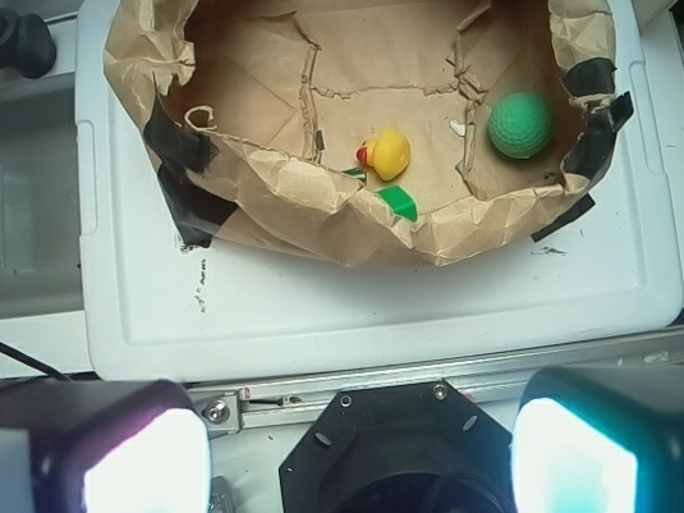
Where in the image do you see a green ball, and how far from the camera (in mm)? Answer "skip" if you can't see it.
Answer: (x=520, y=124), 258 mm
